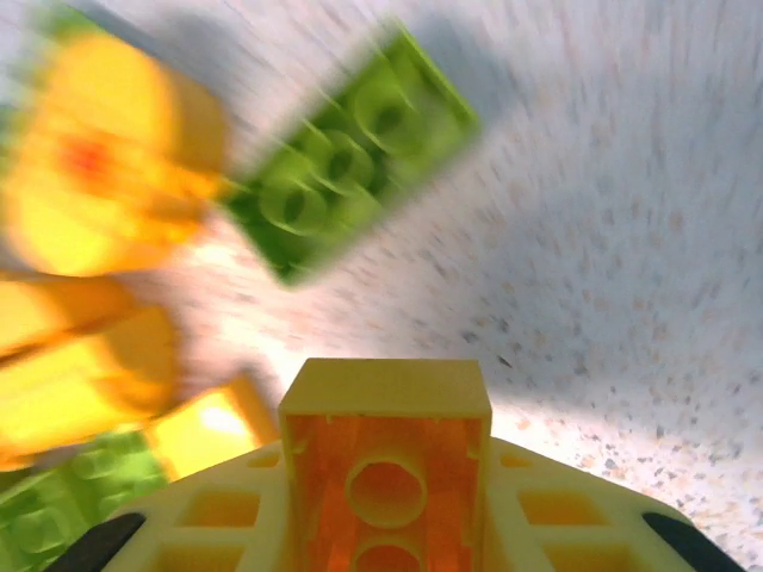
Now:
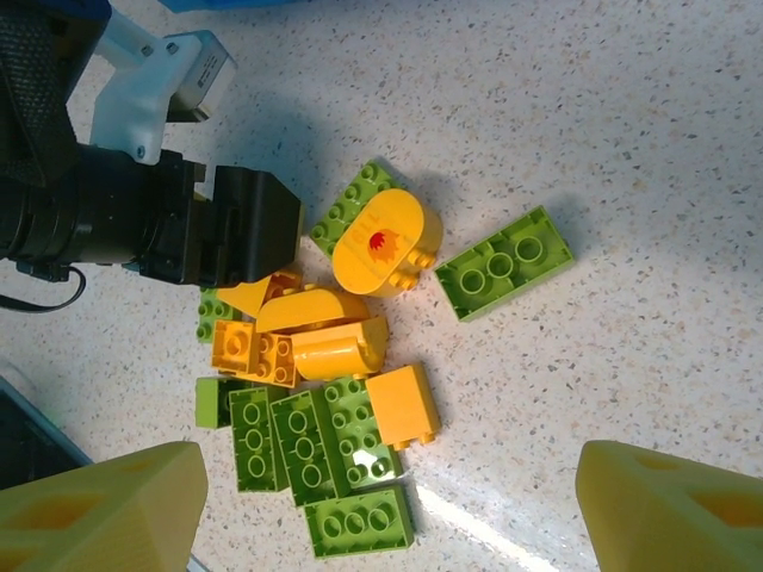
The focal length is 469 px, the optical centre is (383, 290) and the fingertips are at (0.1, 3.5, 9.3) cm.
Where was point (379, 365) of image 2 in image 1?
[164, 397]
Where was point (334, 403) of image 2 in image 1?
[99, 479]
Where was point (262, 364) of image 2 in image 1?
out of view
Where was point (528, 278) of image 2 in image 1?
[401, 182]
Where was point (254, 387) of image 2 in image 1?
out of view
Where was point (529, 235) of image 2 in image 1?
[390, 97]
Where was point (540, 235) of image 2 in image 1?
[409, 93]
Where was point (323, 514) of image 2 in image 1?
out of view
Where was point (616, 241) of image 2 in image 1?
[545, 83]
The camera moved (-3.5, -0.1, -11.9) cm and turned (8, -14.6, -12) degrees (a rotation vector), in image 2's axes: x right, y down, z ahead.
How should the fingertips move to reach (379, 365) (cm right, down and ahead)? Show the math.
In image 1: (164, 397)
Lens distortion: small
With the camera's turn undone = (164, 397) rotated by (-8, 14.6, 12) degrees = (269, 422)
Disparity in x = 269 - 379 = -110 px
Pixels from centre = 269 - 383 = -114 px
Depth = (focal length * move right - pixels from centre * move ahead) / disparity = (469 * (-3.5) - (-114) * (-11.9)) / (-110) = (-1641.5 - 1356.6) / (-110) = -2998.1 / (-110) = 27.3 cm
Right of the camera = (x - centre x) * depth / focal length = (379 - 383) * 27.3 / 469 = -0.2 cm
Down from the camera = (y - centre y) * depth / focal length = (365 - 290) * 27.3 / 469 = 4.4 cm
From the fingertips = (right, down, depth) - fingertips = (-0.2, 4.4, 27.3) - (0.1, 3.5, 9.3) = (-0.3, 0.9, 18.0) cm
Is that point where the fingertips would close? no
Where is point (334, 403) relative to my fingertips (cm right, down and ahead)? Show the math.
In image 1: (99, 479)
Lens distortion: small
With the camera's turn undone = (99, 479) rotated by (-8, 14.6, 12) degrees = (196, 482)
Disparity in x = 196 - 334 = -138 px
Pixels from centre = 196 - 383 = -187 px
Depth = (focal length * move right - pixels from centre * move ahead) / disparity = (469 * (-3.5) - (-187) * (-11.9)) / (-138) = (-1641.5 - 2225.3) / (-138) = -3866.8 / (-138) = 28.0 cm
Right of the camera = (x - centre x) * depth / focal length = (334 - 383) * 28.0 / 469 = -2.9 cm
Down from the camera = (y - centre y) * depth / focal length = (403 - 290) * 28.0 / 469 = 6.7 cm
From the fingertips = (right, down, depth) - fingertips = (-2.9, 6.7, 28.0) - (0.1, 3.5, 9.3) = (-3.0, 3.2, 18.7) cm
Is that point where the fingertips would close? no
